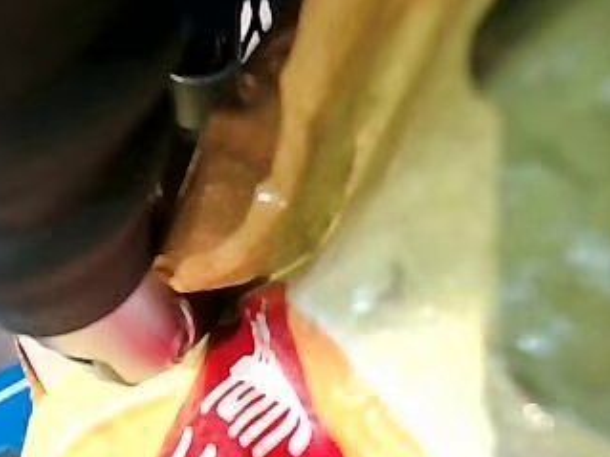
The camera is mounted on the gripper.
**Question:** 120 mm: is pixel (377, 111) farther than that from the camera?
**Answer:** no

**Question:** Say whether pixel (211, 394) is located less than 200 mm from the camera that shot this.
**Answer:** yes

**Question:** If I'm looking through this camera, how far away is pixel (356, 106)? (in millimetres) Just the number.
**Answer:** 82

